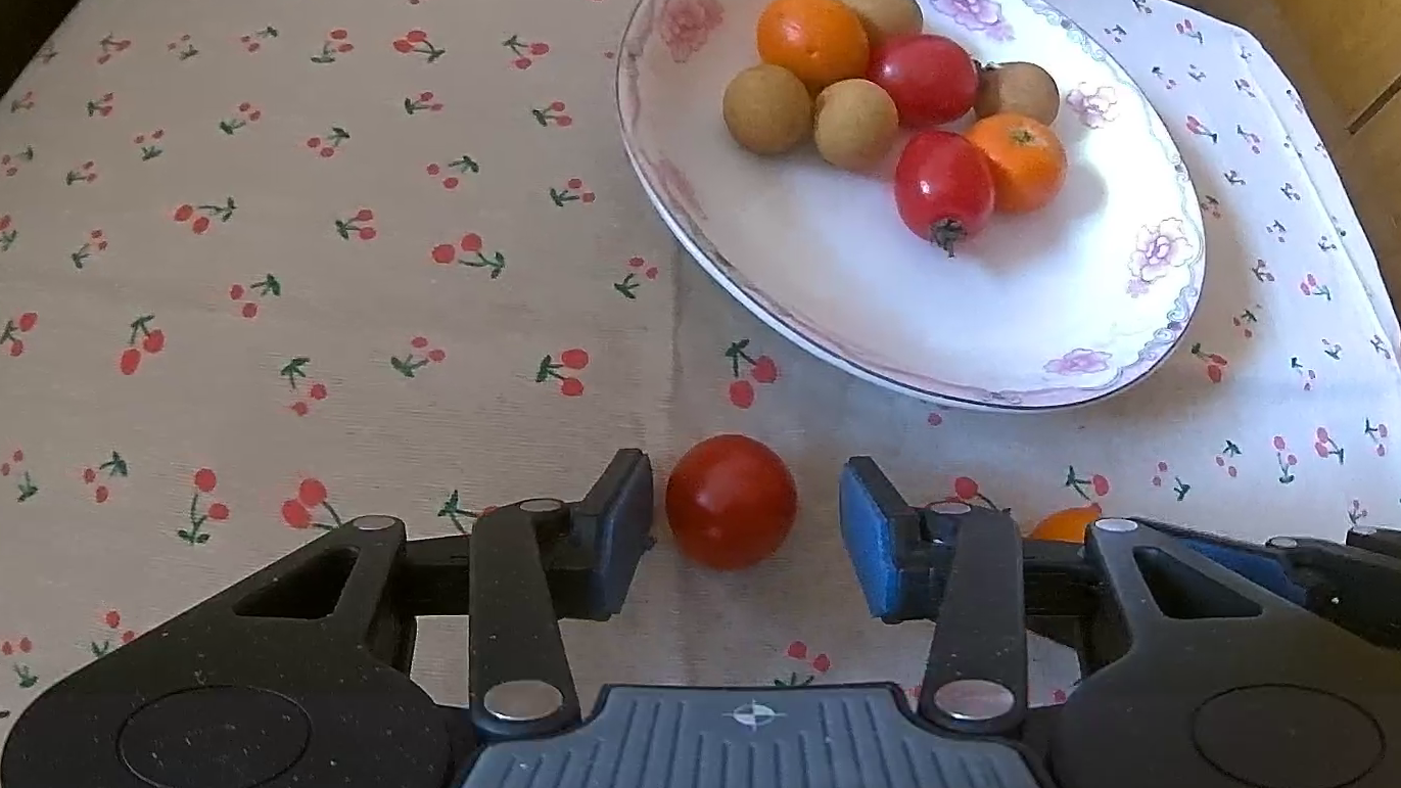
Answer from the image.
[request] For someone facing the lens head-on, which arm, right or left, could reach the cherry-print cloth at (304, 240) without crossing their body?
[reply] right
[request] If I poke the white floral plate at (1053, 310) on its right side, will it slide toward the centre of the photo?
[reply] yes
